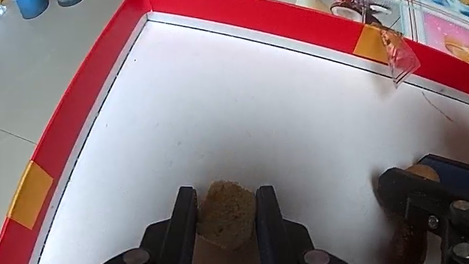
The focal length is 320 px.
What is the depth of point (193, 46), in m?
0.18
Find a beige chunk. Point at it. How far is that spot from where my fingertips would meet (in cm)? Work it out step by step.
Where the fingertips would meet: at (222, 200), depth ≈ 13.1 cm
Beige chunk: at (228, 209), depth ≈ 11.7 cm
Ahead = object depth - fingertip depth = 11.7 - 13.1 = -1.4 cm
Right of the fingertips ≈ 0.2 cm
Down from the fingertips ≈ 0.0 cm
Straight-line distance = √(ahead² + right² + down²) = √((-1.4)² + 0.2² + 0.0²) = 1.4 cm
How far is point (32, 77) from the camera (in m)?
1.16
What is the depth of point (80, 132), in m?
0.14
